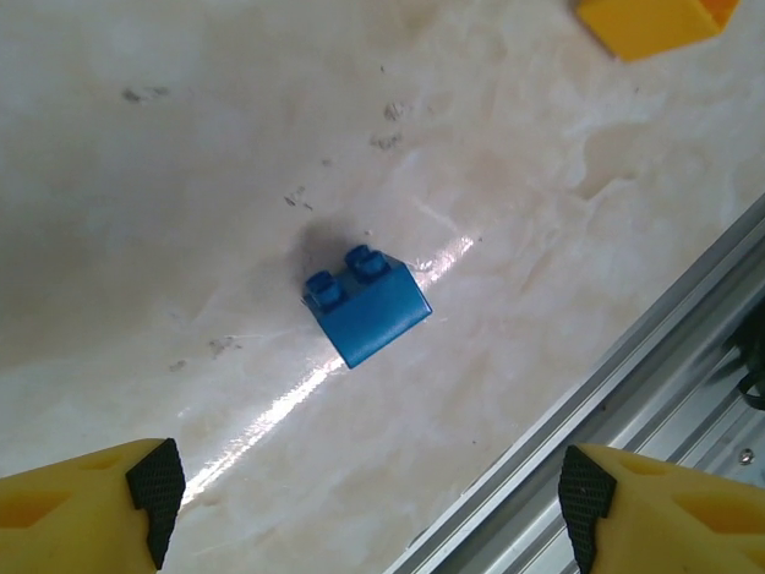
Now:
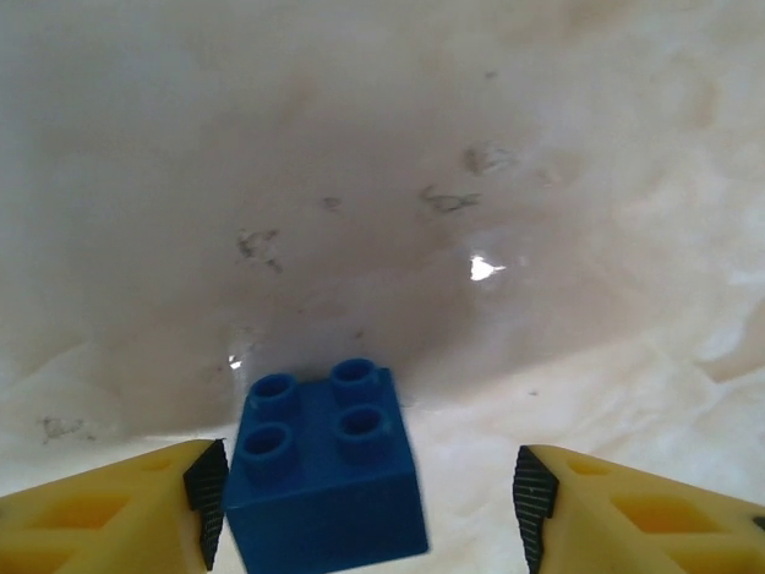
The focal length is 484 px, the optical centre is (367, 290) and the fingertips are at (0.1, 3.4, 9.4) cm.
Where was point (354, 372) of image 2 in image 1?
[360, 257]
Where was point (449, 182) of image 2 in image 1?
[382, 130]
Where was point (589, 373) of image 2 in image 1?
[508, 218]
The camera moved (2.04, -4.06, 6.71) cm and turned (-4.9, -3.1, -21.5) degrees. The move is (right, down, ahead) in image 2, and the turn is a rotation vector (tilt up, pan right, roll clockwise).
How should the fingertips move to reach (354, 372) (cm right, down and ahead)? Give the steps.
Match in image 1: (360, 257)
Lens distortion: small
Corrected for the turn = (360, 257) rotated by (4.9, 3.1, 21.5) degrees = (406, 221)
Disparity in y = 221 - 372 = -151 px
Pixels from centre = 221 - 290 = -69 px
Depth = (focal length * move down - pixels from centre * move ahead) / disparity = (484 * (-4.06) - (-69) * 6.71) / (-151) = (-1965.04 - (-462.99)) / (-151) = -1502.05 / (-151) = 9.9 cm
Right of the camera = (x - centre x) * depth / focal length = (354 - 367) * 9.9 / 484 = -0.3 cm
Down from the camera = (y - centre y) * depth / focal length = (372 - 290) * 9.9 / 484 = 1.7 cm
From the fingertips = (right, down, depth) - fingertips = (-0.3, 1.7, 9.9) - (0.1, 3.4, 9.4) = (-0.4, -1.7, 0.5) cm
Would closing now pinch that exact spot? maybe
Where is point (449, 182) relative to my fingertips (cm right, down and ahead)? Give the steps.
Match in image 1: (382, 130)
Lens distortion: small
Corrected for the turn = (382, 130) rotated by (4.9, 3.1, 21.5) degrees = (476, 105)
Disparity in y = 105 - 182 = -77 px
Pixels from centre = 105 - 290 = -185 px
Depth = (focal length * move down - pixels from centre * move ahead) / disparity = (484 * (-4.06) - (-185) * 6.71) / (-77) = (-1965.04 - (-1241.35)) / (-77) = -723.69 / (-77) = 9.4 cm
Right of the camera = (x - centre x) * depth / focal length = (449 - 367) * 9.4 / 484 = 1.6 cm
Down from the camera = (y - centre y) * depth / focal length = (182 - 290) * 9.4 / 484 = -2.1 cm
From the fingertips = (right, down, depth) - fingertips = (1.6, -2.1, 9.4) - (0.1, 3.4, 9.4) = (1.5, -5.5, 0.0) cm
Would closing now pinch that exact spot? no
